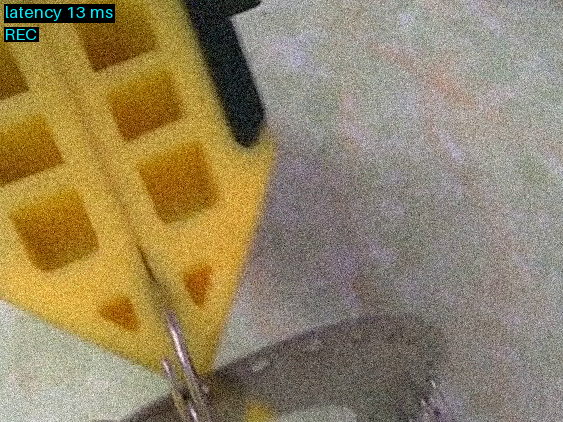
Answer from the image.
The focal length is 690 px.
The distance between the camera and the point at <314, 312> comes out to 31.9 centimeters.
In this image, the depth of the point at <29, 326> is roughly 29.2 centimeters.
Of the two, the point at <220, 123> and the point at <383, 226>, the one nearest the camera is the point at <220, 123>.
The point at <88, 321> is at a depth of 9.7 centimeters.
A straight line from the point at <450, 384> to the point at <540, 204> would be 12.8 centimeters long.
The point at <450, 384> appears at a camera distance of 30.8 centimeters.
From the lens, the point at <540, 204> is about 38.0 centimeters away.
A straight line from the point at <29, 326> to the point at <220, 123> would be 22.5 centimeters long.
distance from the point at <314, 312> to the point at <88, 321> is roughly 22.8 centimeters
